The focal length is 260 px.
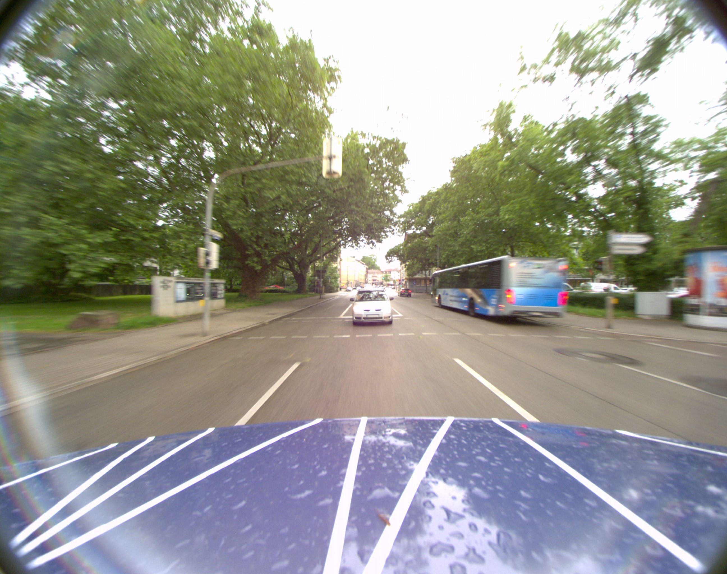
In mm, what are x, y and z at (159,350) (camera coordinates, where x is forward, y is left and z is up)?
(6985, 5617, -1666)

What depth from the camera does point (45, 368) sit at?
538 cm

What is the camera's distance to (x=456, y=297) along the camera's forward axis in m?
16.2

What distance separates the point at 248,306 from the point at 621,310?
23.4m

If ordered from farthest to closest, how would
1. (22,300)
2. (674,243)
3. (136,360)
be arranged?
(22,300) → (674,243) → (136,360)

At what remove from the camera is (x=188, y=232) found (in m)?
13.9

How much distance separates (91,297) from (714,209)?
4275 centimetres

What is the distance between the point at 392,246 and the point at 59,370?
47348mm

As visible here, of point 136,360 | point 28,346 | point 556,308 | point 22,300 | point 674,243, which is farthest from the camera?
point 22,300

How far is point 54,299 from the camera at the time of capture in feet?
62.2

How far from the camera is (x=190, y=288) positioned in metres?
12.8

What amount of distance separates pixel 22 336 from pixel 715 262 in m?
24.2

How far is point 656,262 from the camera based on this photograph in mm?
12898

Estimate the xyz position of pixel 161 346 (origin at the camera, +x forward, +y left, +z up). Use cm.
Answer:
(741, 590, -164)

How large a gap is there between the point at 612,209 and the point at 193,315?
22515 mm

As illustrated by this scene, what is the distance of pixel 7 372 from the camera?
201 inches

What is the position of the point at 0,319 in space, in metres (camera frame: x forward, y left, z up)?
(11.16, 15.90, -1.29)

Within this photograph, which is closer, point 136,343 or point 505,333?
point 136,343

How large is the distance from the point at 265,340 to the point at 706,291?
54.7 feet

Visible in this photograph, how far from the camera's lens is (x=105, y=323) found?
8547mm

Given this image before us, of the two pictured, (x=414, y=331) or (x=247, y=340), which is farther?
(x=414, y=331)

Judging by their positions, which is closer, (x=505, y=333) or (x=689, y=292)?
(x=505, y=333)

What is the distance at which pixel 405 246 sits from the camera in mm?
45744
